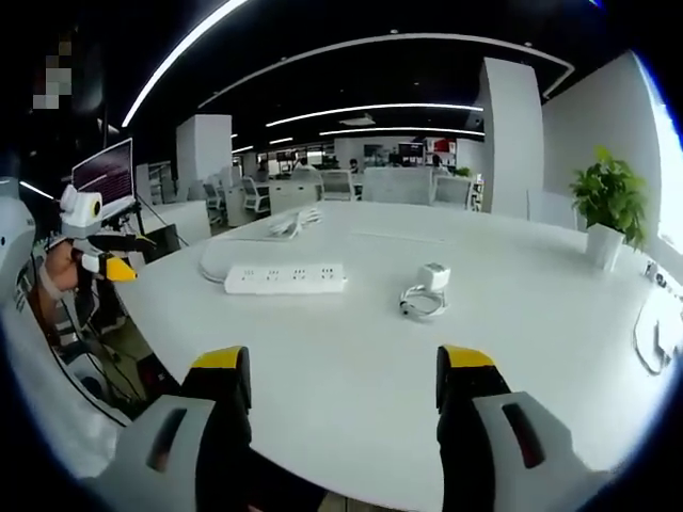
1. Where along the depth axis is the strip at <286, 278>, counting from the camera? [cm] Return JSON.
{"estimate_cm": 35.2}
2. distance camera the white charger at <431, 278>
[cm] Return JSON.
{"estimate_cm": 32.7}
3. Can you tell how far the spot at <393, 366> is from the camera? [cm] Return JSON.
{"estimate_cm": 20.9}
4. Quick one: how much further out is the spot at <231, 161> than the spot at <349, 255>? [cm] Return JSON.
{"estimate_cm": 400.1}
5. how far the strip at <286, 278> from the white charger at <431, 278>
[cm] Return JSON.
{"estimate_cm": 22.8}
